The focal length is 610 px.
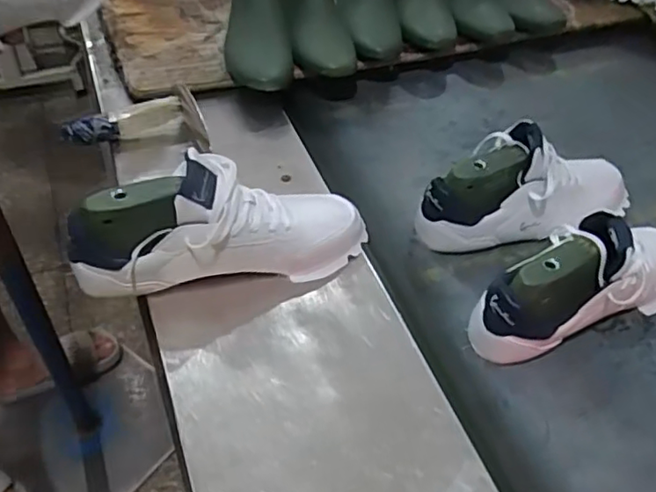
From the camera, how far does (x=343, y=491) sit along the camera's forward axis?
50.9 centimetres

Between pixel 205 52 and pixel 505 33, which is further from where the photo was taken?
pixel 505 33

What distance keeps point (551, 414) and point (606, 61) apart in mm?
682

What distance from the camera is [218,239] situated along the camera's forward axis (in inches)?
22.53

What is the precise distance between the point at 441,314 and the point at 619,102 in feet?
1.716

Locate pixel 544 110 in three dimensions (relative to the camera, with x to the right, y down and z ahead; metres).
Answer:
(0.334, -0.209, 0.939)

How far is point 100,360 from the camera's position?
4.315 feet

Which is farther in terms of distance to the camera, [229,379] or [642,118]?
[642,118]

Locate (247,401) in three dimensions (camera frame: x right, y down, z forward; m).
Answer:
(-0.073, 0.142, 0.555)

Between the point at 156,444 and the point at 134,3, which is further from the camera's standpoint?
the point at 156,444

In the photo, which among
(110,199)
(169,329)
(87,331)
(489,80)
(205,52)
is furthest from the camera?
(87,331)

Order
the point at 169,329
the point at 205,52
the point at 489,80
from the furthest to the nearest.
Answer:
the point at 489,80 > the point at 205,52 > the point at 169,329

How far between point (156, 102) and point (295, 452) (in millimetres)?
482

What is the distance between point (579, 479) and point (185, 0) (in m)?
0.886

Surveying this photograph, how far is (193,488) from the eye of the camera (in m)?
0.497

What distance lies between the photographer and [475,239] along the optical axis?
72.0cm

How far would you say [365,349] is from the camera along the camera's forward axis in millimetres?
607

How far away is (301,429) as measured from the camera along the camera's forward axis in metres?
0.545

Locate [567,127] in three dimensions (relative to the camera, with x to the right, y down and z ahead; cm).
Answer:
(35.7, -17.6, 90.9)

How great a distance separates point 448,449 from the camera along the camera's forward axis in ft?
1.770

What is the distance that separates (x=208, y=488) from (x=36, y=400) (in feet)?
3.026

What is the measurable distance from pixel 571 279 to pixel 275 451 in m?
0.322

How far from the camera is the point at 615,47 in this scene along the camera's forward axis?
3.405ft
